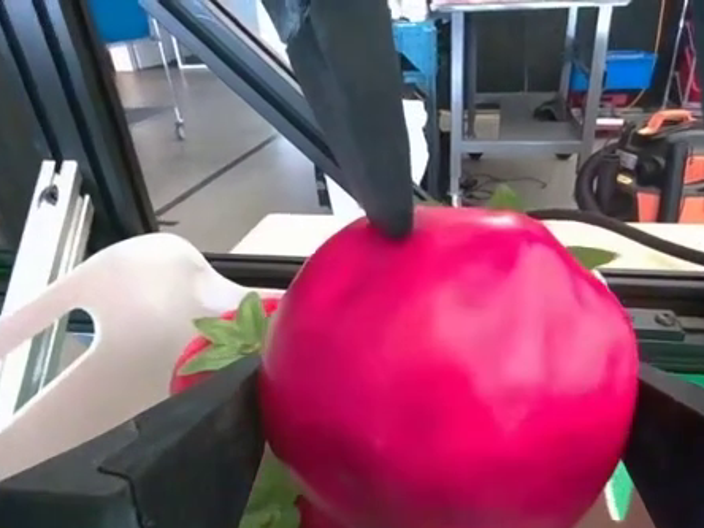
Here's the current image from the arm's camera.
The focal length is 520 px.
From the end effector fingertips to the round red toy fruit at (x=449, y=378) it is 0.033 m.
